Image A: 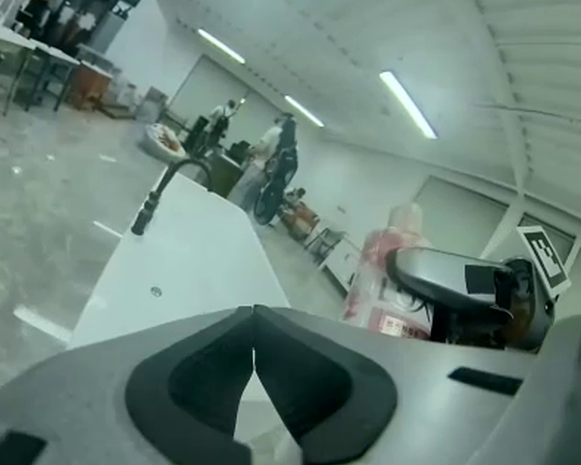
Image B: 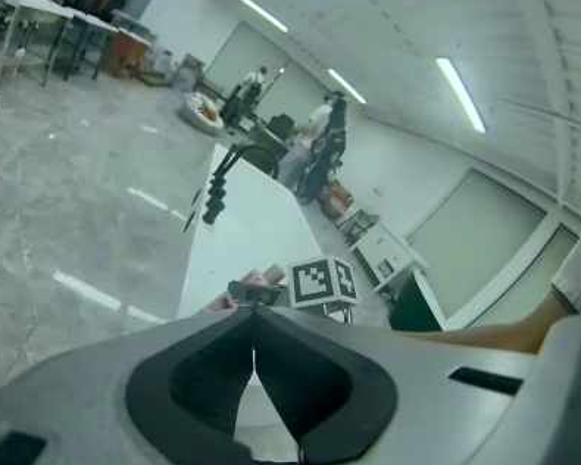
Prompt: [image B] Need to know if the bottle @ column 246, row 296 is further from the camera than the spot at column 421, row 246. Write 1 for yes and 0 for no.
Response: 0

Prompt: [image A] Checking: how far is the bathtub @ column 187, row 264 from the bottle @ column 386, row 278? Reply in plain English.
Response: Straight-line distance, the bathtub @ column 187, row 264 to the bottle @ column 386, row 278: 0.74 meters.

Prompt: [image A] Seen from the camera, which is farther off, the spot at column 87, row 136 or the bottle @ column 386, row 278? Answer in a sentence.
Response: Measured from the camera, the farther of the spot at column 87, row 136 and the bottle @ column 386, row 278 is the spot at column 87, row 136.

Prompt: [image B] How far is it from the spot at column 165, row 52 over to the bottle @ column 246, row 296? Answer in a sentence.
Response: In the real scene, the spot at column 165, row 52 and the bottle @ column 246, row 296 are separated by 5.70 meters, point to point.

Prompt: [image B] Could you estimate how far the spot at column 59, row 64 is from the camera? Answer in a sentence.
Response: Seen from the camera, the spot at column 59, row 64 lies at a depth of 1.28 meters.

